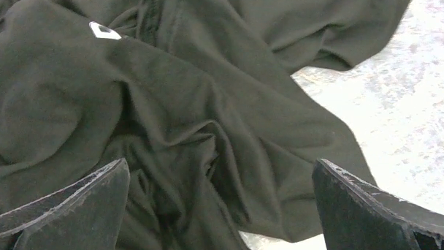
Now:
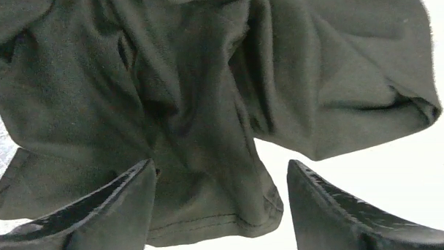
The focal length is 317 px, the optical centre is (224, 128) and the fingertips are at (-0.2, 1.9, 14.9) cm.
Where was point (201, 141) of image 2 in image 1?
[199, 234]
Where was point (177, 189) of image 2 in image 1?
out of view
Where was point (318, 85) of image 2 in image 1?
[275, 183]
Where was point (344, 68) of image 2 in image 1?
[293, 170]
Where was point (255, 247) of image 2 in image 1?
out of view
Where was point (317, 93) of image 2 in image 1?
[276, 189]
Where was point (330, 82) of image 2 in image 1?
[286, 181]
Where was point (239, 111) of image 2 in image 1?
[221, 207]
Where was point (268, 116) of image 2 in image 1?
[243, 209]
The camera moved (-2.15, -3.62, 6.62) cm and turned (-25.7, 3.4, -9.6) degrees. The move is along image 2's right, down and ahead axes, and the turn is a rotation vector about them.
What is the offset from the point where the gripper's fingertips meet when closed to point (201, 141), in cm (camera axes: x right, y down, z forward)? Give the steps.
In image 1: (199, 234)
Lens distortion: small
With the camera's turn undone = (199, 234) rotated by (25.7, -3.4, 9.6) degrees = (176, 82)
Shift in y = 82 - 141 = -59 px
Pixels from centre = 82 - 128 = -46 px
Depth = (focal length * move down - pixels from centre * move ahead) / shift = (317 * (-3.62) - (-46) * 6.62) / (-59) = (-1147.54 - (-304.52)) / (-59) = -843.02 / (-59) = 14.3 cm
Right of the camera = (x - centre x) * depth / focal length = (201 - 224) * 14.3 / 317 = -1.0 cm
Down from the camera = (y - centre y) * depth / focal length = (141 - 128) * 14.3 / 317 = 0.6 cm
From the fingertips = (right, down, depth) - fingertips = (-1.0, 0.6, 14.3) - (-0.2, 1.9, 14.9) = (-0.8, -1.3, -0.6) cm
Between the fingers? maybe
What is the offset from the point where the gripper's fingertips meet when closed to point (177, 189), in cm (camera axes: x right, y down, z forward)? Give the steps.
In image 1: out of view, so can't triangulate
Depth by eye ≈ 17.3 cm
Right of the camera = (x - centre x) * depth / focal length = (177 - 224) * 17.3 / 317 = -2.6 cm
Down from the camera = (y - centre y) * depth / focal length = (189 - 128) * 17.3 / 317 = 3.3 cm
From the fingertips = (right, down, depth) - fingertips = (-2.6, 3.3, 17.3) - (-0.2, 1.9, 14.9) = (-2.4, 1.4, 2.4) cm
Between the fingers? no
